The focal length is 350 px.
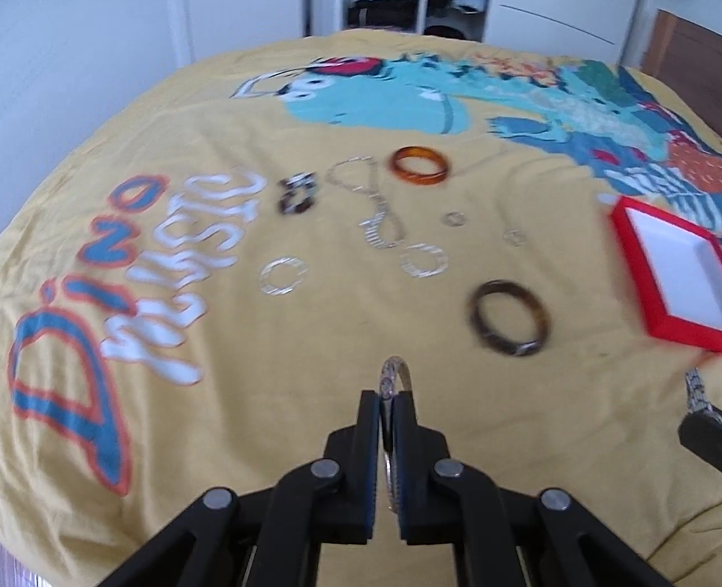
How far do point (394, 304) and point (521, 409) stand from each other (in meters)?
0.132

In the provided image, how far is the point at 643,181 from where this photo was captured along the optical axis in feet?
1.383

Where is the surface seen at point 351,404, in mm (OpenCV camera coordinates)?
(-7, 76, 231)

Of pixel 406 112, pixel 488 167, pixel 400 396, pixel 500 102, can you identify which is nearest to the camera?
pixel 400 396

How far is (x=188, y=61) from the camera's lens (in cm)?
174.7

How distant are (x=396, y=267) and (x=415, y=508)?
0.261m

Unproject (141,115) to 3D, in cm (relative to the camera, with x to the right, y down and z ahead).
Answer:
(-51.3, -41.3, 60.7)

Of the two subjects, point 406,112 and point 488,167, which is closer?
point 488,167

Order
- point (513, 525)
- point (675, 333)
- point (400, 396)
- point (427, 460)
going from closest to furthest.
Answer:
point (513, 525)
point (427, 460)
point (400, 396)
point (675, 333)

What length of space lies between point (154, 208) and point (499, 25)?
1584 mm

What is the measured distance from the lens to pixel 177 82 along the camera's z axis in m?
0.759

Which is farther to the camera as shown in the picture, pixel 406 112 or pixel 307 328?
pixel 406 112

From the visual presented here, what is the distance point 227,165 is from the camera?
0.413 metres

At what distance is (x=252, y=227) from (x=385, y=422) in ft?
0.943

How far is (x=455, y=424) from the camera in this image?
8.72 inches

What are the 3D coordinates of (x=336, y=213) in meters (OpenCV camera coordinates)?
(-0.026, -0.085, 0.363)

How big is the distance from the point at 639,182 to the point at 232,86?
2.756 feet

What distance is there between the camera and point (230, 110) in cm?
54.2

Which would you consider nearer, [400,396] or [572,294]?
[400,396]

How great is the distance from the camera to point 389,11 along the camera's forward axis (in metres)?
1.238

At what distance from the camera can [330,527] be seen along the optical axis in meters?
0.064

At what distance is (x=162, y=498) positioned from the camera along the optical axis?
0.574 feet

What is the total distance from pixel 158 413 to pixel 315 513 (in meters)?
0.204
